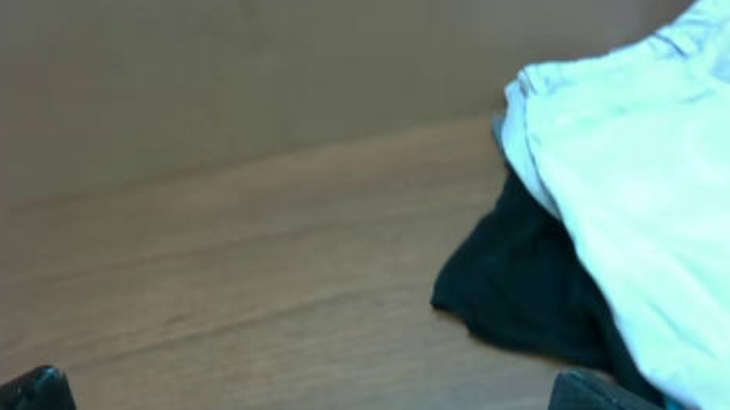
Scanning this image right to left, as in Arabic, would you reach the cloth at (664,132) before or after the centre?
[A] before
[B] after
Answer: A
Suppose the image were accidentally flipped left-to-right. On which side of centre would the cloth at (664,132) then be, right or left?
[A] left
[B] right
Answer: A
